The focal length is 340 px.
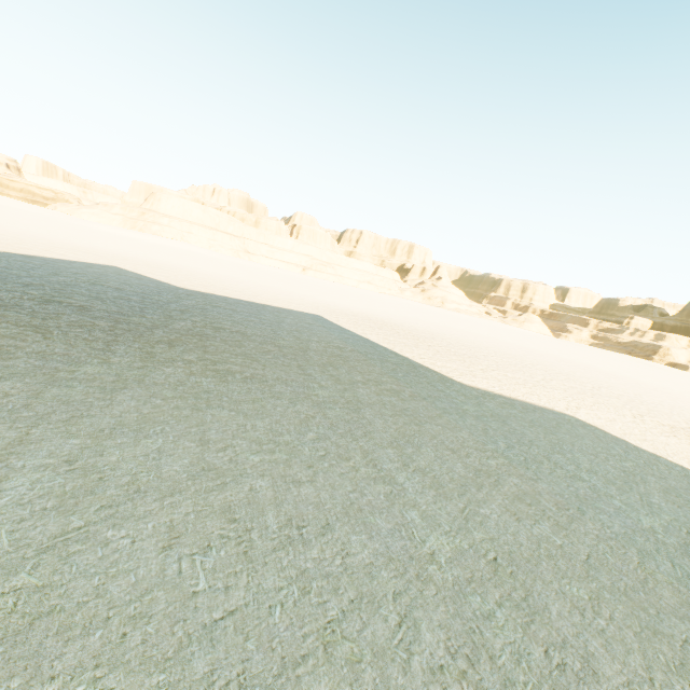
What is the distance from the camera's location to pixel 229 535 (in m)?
2.79

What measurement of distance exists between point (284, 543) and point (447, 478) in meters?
2.57

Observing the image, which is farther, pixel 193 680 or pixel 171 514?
pixel 171 514

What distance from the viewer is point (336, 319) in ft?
59.5

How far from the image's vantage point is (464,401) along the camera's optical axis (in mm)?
8555

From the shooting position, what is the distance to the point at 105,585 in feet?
7.13

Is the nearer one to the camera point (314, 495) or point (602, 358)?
point (314, 495)

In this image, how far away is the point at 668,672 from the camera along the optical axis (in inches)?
101

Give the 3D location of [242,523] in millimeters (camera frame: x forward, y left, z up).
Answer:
(2951, 881, -1526)

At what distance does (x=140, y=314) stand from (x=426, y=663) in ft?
31.0

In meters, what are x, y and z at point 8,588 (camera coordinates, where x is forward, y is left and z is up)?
(2.03, 1.98, -1.43)

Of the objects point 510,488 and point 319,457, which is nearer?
point 319,457

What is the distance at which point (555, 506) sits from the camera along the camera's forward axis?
4.59 m

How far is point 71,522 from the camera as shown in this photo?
2.55 metres

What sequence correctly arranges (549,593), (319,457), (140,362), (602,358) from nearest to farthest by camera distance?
1. (549,593)
2. (319,457)
3. (140,362)
4. (602,358)

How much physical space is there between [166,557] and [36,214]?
70.3m

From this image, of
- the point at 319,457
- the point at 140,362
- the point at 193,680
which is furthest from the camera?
the point at 140,362

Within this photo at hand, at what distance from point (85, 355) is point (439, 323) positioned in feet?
109

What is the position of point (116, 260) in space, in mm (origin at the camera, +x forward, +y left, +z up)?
(19594, 12950, 4807)

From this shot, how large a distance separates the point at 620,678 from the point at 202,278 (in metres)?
22.7

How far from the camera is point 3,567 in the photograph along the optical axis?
6.99ft

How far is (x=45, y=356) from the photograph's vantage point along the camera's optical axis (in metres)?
5.18

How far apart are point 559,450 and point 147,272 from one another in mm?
19033
